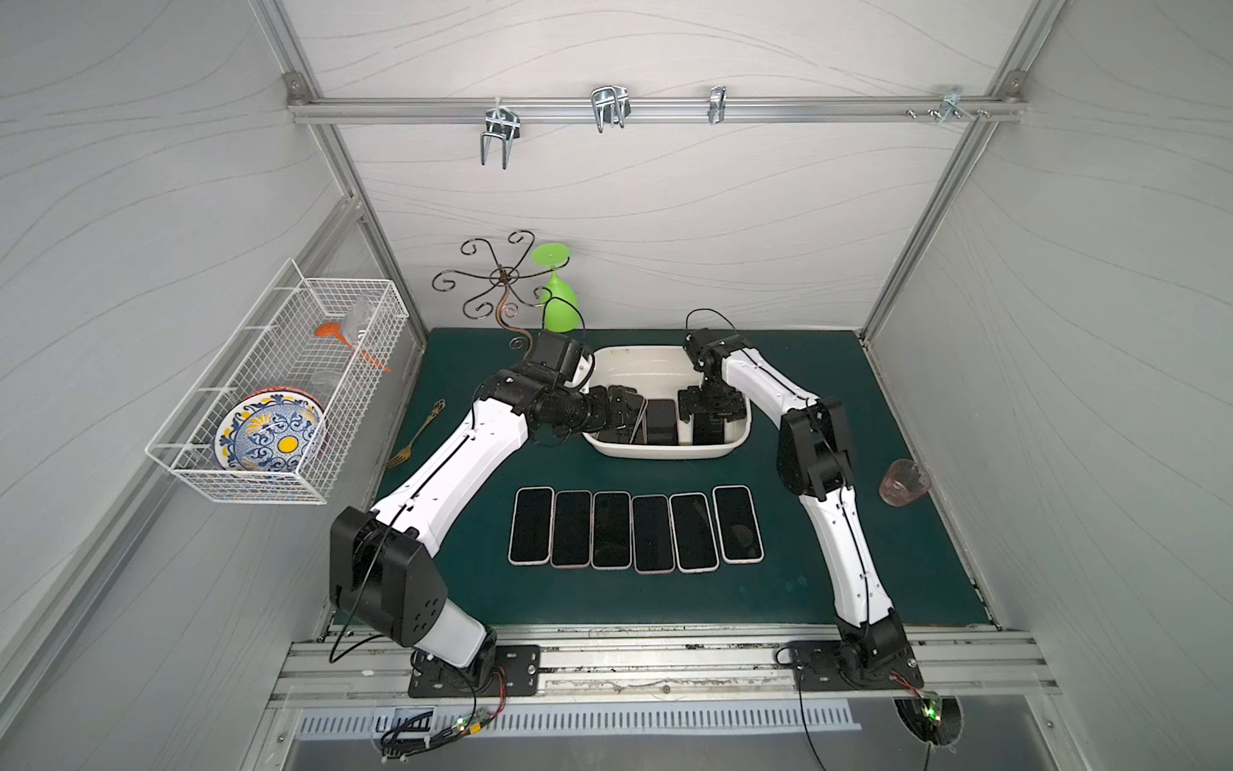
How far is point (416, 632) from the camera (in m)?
0.45
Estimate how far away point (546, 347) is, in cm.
63.9
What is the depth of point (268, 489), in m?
0.58
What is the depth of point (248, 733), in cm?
70.1
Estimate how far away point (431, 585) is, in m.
0.45
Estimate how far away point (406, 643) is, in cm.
44.2
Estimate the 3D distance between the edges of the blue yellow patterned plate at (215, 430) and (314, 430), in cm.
10.4
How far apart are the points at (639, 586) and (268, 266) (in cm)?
80.8
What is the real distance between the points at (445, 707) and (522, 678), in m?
0.12
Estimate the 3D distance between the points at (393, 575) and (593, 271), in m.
0.84
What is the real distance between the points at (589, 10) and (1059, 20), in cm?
73.0
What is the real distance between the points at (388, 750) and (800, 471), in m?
0.72
